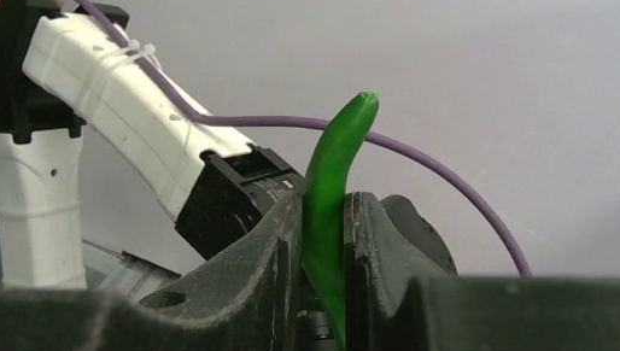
Report the depth value at pixel (578, 18). Round it.
Answer:
The z-distance from the camera to pixel (578, 18) is 60 centimetres.
Report the depth value at pixel (177, 44). Round it.
Answer:
The z-distance from the camera to pixel (177, 44) is 69 centimetres.
Report the depth value at pixel (118, 30). Round it.
Answer:
The z-distance from the camera to pixel (118, 30) is 40 centimetres.
Report the depth value at pixel (601, 133). Round it.
Answer:
The z-distance from the camera to pixel (601, 133) is 65 centimetres.
Report the depth value at pixel (389, 281). Round it.
Answer:
The z-distance from the camera to pixel (389, 281) is 8 centimetres.
